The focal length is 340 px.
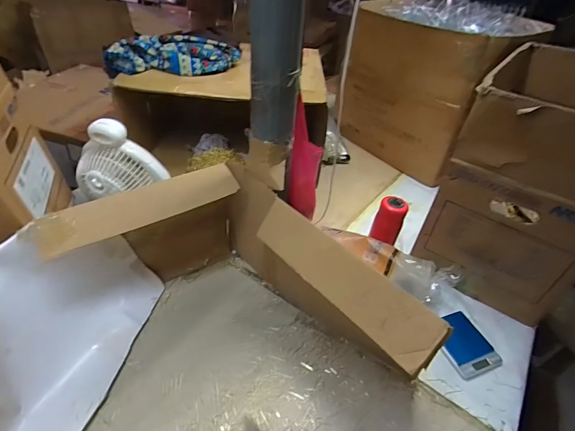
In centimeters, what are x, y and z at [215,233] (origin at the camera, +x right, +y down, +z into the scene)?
(-18.7, 4.7, 87.8)

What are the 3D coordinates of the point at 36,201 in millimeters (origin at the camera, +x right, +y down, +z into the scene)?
(-520, -29, 692)

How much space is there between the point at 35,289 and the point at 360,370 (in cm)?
63.7

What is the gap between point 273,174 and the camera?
68.0 centimetres

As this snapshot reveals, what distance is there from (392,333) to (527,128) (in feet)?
1.41

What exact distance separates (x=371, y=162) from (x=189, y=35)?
2.637ft

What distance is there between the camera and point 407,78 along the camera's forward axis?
116.9cm

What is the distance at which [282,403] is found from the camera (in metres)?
0.62

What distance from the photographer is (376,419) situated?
61.6 centimetres

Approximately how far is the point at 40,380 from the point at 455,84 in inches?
50.18

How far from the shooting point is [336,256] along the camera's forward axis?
56.8cm

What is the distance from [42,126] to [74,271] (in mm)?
914

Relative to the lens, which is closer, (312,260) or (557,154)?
(312,260)

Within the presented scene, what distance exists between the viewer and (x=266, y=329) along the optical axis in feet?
2.42

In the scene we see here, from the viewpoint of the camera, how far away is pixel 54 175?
824mm

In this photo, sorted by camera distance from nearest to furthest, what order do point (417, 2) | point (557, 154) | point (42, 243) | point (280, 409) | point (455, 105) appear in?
point (42, 243) < point (280, 409) < point (557, 154) < point (455, 105) < point (417, 2)

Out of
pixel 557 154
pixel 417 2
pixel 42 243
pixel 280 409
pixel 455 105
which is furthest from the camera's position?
pixel 417 2

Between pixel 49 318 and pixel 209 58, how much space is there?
0.83m

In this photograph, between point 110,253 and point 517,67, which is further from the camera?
point 517,67

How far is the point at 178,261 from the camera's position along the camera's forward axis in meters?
0.84

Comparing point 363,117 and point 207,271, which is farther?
point 363,117

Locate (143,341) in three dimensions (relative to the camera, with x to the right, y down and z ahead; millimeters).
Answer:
(-297, 258, 692)

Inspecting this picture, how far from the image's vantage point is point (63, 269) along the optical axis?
651 mm
